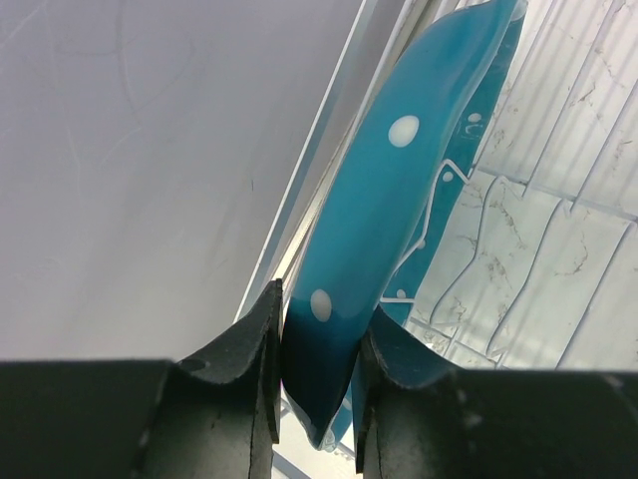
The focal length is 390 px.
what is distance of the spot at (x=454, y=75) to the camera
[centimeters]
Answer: 9.5 centimeters
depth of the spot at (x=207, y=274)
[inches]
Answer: 11.9 inches
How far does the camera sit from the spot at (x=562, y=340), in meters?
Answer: 0.242 meters
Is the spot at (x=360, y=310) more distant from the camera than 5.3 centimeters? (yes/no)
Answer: Yes
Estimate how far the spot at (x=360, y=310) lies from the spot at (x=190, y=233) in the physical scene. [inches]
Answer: 7.7 inches
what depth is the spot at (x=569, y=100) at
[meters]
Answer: 0.248 meters
